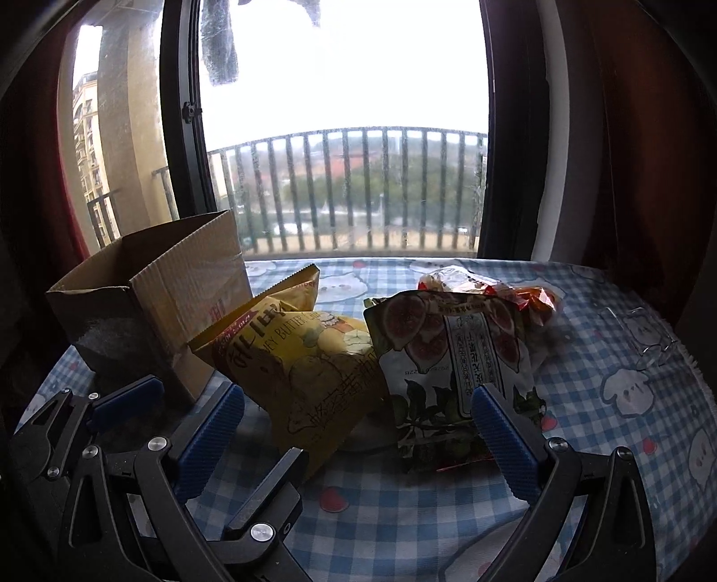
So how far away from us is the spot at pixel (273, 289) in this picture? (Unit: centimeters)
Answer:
26.6 cm
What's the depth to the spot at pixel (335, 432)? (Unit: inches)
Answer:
7.8 in
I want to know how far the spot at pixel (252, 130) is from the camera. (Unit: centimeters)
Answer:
54.7 cm
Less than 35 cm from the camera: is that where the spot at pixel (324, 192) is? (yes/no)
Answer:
no
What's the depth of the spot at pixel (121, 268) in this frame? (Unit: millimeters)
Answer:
334 mm
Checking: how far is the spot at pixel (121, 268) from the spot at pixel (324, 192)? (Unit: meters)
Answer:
0.495 m
